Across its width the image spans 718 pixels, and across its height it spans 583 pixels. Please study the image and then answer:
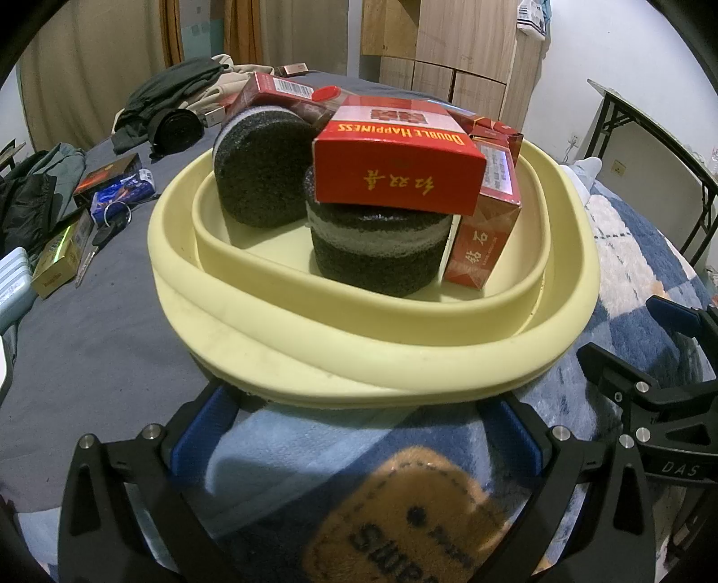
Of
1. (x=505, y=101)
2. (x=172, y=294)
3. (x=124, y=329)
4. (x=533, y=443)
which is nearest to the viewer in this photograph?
(x=533, y=443)

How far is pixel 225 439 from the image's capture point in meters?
0.08

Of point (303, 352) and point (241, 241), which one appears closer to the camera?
point (303, 352)

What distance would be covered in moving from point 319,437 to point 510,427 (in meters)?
0.07

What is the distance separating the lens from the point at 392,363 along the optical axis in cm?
6.9

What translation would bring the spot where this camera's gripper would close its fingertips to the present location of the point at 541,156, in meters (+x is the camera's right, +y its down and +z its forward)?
(0.138, -0.136, 0.019)

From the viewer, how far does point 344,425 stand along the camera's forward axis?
87 mm

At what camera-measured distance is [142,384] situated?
0.09m

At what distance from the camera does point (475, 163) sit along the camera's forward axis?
0.07 meters

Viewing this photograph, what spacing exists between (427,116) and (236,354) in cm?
10.6

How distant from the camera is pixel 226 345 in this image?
0.07 m

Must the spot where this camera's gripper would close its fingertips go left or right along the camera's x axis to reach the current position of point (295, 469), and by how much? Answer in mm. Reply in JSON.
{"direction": "left", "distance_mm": 19}

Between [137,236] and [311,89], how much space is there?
156 mm

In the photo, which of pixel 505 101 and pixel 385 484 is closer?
pixel 385 484

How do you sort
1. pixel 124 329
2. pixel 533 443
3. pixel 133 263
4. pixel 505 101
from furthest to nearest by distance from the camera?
pixel 505 101 > pixel 133 263 > pixel 124 329 > pixel 533 443

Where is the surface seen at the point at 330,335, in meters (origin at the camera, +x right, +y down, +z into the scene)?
(-0.006, 0.011, 0.072)

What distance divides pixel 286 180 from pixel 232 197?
2.7cm

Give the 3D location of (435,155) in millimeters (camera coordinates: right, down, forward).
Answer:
(22, -38, 67)

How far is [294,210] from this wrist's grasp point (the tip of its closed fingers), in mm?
86

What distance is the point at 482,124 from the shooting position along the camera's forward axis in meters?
0.12

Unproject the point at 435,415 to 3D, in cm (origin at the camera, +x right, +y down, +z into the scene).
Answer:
(3.0, 4.4, 9.1)

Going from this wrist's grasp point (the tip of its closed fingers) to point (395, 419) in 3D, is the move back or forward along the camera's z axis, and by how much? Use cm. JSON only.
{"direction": "back", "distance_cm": 4.1}

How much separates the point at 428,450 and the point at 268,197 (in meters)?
0.13

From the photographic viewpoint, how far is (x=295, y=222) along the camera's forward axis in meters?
0.15

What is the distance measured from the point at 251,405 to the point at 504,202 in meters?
0.12

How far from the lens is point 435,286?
0.403 feet
